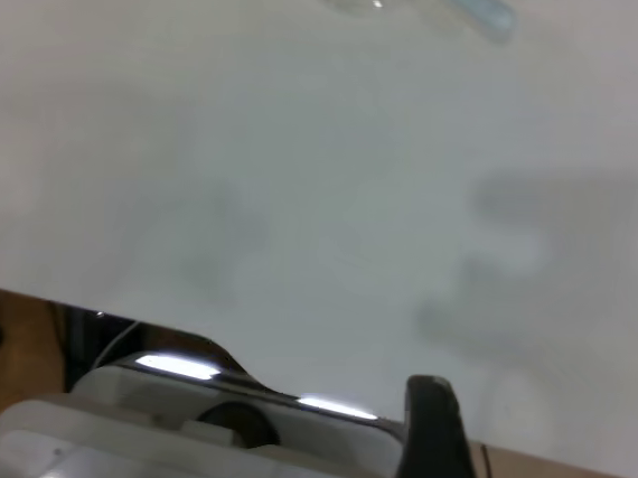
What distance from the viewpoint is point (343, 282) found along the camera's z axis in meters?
0.425

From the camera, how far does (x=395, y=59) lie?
0.410 m

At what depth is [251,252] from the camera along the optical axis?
433 mm

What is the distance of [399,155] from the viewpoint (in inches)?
16.29

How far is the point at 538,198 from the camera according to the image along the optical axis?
402 mm

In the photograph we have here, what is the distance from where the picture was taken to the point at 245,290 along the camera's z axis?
0.435 metres

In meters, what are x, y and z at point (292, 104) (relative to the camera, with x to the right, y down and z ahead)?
(-0.016, -0.083, 0.422)

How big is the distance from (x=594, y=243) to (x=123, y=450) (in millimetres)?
300

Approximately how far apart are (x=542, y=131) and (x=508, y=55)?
4.8cm

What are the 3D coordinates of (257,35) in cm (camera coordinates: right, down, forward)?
(-3.8, -12.6, 42.2)

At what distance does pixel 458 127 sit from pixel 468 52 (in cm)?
4.4

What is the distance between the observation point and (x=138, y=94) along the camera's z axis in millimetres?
438

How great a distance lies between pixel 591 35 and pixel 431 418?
0.346 metres

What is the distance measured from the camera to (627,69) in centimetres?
38.9

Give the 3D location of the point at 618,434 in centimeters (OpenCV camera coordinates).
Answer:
(17.5, 11.5, 40.4)

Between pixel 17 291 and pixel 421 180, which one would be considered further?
pixel 17 291

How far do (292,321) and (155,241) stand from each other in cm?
10.4

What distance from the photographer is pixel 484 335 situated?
0.413 m

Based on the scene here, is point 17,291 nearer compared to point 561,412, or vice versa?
point 561,412

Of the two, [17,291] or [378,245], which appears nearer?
[378,245]

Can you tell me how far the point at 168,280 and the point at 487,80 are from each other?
23.4 cm
